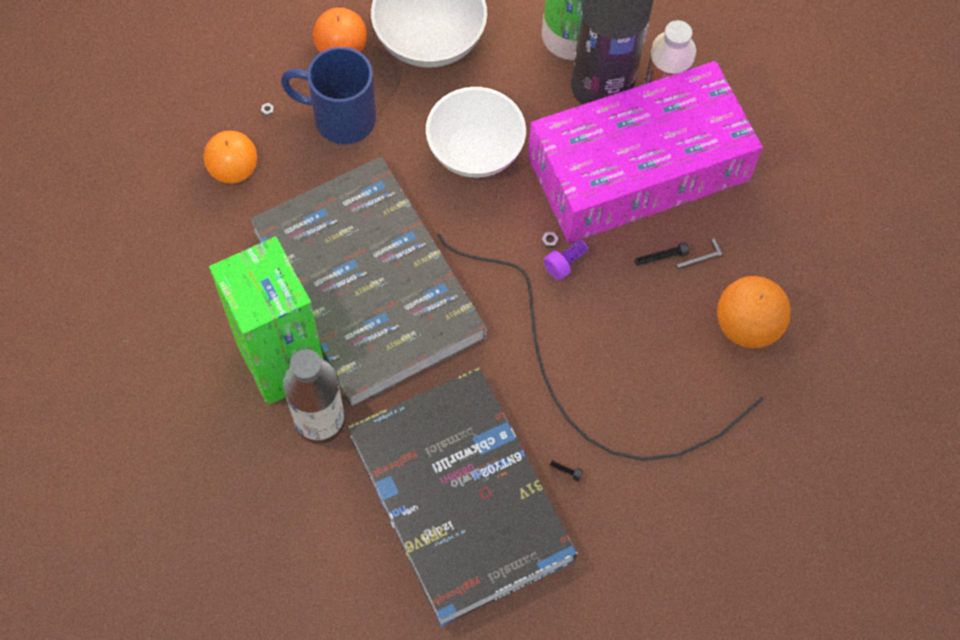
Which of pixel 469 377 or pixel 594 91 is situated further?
pixel 594 91

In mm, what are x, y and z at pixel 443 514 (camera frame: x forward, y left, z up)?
(1445, 37, -199)

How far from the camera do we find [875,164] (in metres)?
1.66

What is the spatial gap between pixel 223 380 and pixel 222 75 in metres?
0.39

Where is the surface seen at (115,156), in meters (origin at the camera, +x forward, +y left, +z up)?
(1.643, 0.425, 0.191)

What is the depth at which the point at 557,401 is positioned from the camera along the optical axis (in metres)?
1.53

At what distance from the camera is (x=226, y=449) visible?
1505mm

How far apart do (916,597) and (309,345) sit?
678 mm

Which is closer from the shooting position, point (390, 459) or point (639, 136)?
point (390, 459)

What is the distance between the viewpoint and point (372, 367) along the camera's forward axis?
1.51 m

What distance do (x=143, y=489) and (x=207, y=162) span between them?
37.7 cm

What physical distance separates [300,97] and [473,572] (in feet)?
1.96

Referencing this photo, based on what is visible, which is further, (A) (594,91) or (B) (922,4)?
(B) (922,4)

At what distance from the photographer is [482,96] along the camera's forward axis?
1.65 metres

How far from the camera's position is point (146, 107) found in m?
1.67

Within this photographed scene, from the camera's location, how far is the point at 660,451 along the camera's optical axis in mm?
1514

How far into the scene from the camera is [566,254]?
1581 mm
